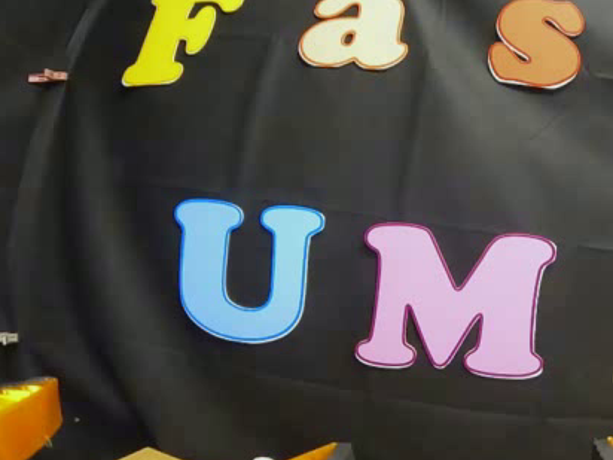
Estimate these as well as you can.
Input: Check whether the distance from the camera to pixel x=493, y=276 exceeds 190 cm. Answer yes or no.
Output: No
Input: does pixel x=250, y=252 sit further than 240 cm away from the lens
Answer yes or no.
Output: No
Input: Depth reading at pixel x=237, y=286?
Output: Looks like 99.2 cm.
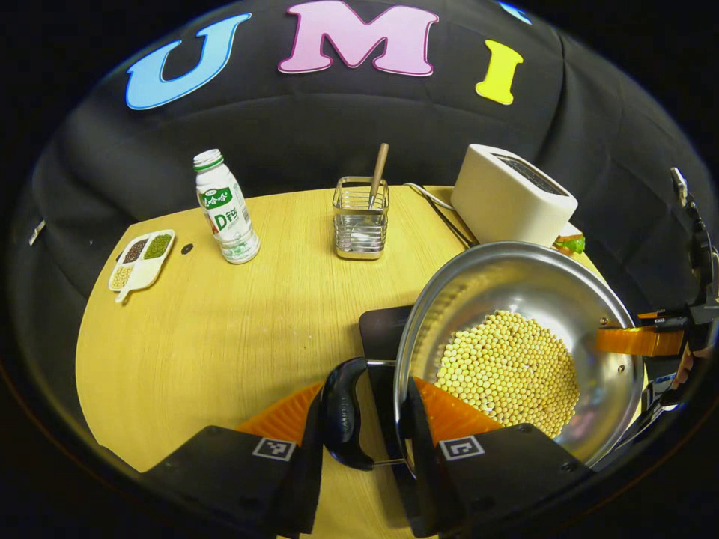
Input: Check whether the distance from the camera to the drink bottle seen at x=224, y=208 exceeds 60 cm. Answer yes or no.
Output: No
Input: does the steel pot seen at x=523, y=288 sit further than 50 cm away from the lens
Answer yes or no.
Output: No
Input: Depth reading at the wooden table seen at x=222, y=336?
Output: Looks like 26.7 cm.
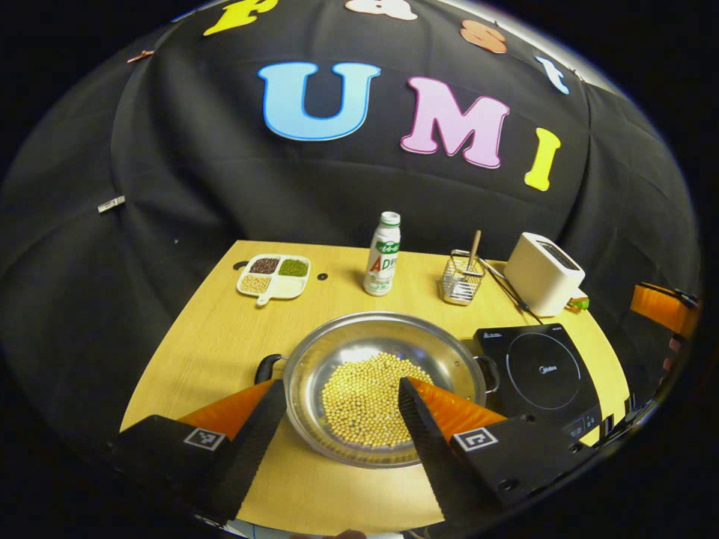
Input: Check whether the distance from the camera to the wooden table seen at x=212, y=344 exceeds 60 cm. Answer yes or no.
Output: No
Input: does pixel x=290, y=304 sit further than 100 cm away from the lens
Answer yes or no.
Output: No
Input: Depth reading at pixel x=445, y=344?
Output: Looks like 34.8 cm.
